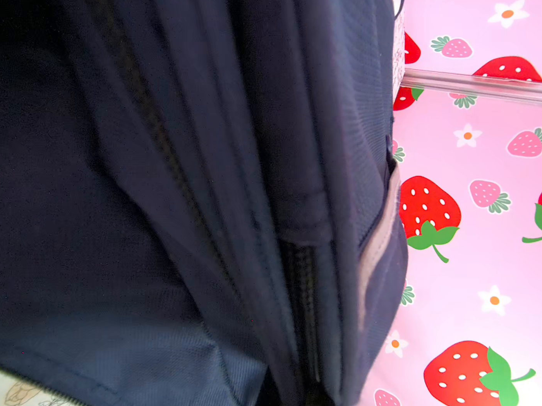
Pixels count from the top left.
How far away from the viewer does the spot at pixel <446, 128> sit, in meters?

Close to 0.673 m.

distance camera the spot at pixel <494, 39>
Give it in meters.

Maybe 0.525 m.

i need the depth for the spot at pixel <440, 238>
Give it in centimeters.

About 63.6 cm from the camera.

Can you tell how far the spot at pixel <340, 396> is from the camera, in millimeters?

Depth: 78 mm.

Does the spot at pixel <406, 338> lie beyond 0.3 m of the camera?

yes

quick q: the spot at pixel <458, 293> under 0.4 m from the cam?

no

